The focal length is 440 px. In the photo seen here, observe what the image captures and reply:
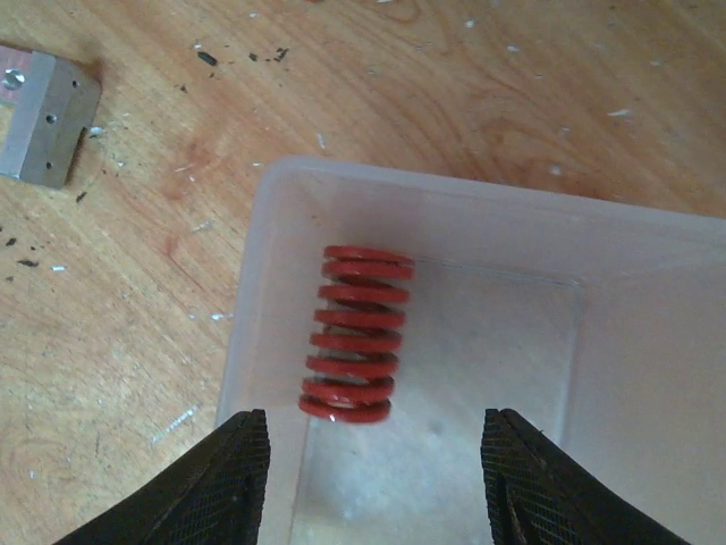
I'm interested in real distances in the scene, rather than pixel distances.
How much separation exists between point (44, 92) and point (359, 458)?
0.169 meters

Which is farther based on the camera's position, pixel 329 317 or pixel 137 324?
pixel 137 324

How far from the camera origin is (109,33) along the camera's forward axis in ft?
0.558

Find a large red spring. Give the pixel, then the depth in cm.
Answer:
[349,333], 13.6 cm

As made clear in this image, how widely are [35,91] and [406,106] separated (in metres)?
0.131

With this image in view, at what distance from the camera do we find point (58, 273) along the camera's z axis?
167 mm

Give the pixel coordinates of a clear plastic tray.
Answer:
(635, 261)

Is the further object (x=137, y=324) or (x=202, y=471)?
(x=137, y=324)

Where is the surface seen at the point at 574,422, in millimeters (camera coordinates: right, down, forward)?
(72, 51, 155)

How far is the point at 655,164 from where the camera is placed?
159 mm

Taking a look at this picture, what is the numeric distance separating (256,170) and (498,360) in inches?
4.42

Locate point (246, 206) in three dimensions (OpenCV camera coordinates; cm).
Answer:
(-4.6, -2.7, 16.5)

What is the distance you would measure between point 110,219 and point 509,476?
163 millimetres

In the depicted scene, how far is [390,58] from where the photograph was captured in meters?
0.166

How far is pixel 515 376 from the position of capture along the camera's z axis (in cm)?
15.6

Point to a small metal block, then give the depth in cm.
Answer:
[40,114], 15.2 cm

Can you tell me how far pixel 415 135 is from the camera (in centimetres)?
16.4

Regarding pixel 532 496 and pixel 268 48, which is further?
pixel 268 48

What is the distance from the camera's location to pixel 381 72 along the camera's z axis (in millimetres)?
166

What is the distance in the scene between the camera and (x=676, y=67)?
16.0cm
